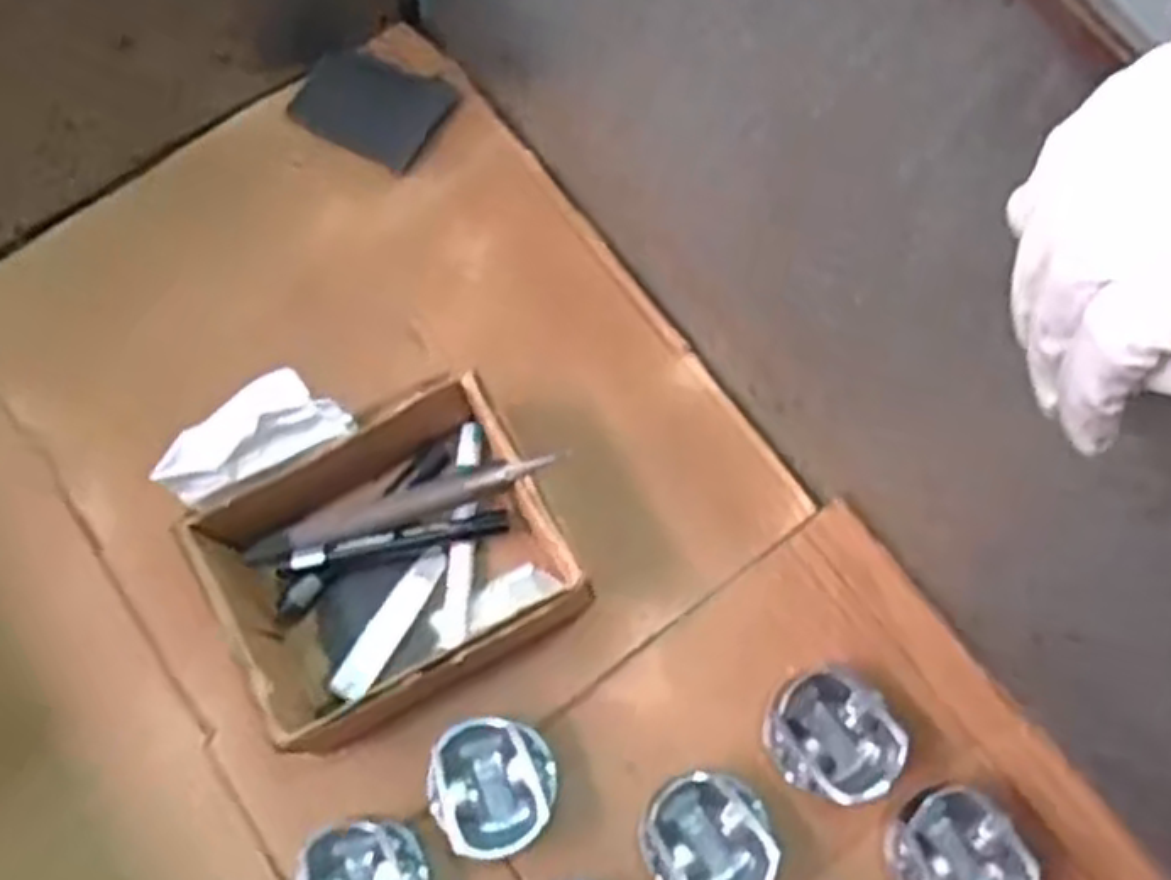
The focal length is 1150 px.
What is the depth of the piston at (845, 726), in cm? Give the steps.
Opposite edges: (762, 735), (909, 736)
Actual span ≈ 8.9 cm
Apparent span = √((909 - 762)² + (736 - 735)²) = 147 px
Depth = focal length × actual span / apparent span = 1150 × 8.9 / 147 = 69.6 cm
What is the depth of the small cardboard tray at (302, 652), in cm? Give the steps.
Opposite edges: (231, 648), (536, 486)
Actual span ≈ 21.1 cm
Apparent span = √((536 - 231)² + (648 - 486)²) = 345 px
Depth = focal length × actual span / apparent span = 1150 × 21.1 / 345 = 70.3 cm
